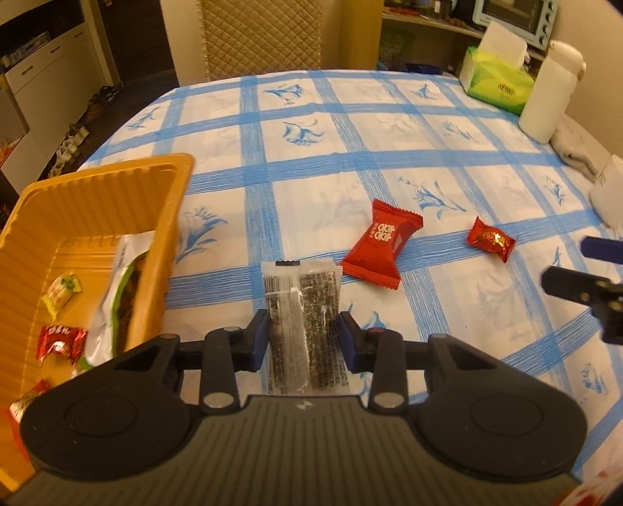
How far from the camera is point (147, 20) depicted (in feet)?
5.776

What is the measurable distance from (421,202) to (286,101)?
0.239 meters

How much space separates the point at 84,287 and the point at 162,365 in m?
0.211

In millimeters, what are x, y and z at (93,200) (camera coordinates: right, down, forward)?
(-192, -42, 212)

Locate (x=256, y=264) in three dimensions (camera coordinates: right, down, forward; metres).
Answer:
(-0.037, 0.014, 0.223)

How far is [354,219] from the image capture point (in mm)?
248

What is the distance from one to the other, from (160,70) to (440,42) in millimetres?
2543

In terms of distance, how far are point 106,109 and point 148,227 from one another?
2682mm

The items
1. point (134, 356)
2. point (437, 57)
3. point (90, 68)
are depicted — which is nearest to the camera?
point (134, 356)

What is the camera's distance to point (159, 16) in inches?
69.26

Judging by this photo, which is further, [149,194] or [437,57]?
[437,57]

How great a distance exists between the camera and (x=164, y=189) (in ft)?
0.687

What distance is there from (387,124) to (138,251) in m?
0.316

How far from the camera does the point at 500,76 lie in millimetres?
359

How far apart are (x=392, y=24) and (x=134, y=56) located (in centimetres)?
251.4

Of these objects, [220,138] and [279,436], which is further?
[220,138]

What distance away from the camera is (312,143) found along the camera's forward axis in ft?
1.016

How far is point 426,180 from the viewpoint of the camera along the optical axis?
27.9 centimetres

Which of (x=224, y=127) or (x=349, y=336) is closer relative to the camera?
(x=349, y=336)

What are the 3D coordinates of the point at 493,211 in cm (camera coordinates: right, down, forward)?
(19.8, -3.6, 25.7)

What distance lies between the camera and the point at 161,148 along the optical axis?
31.6 centimetres

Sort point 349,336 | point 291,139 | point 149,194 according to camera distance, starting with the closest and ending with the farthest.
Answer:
1. point 349,336
2. point 149,194
3. point 291,139

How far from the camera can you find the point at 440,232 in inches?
9.51
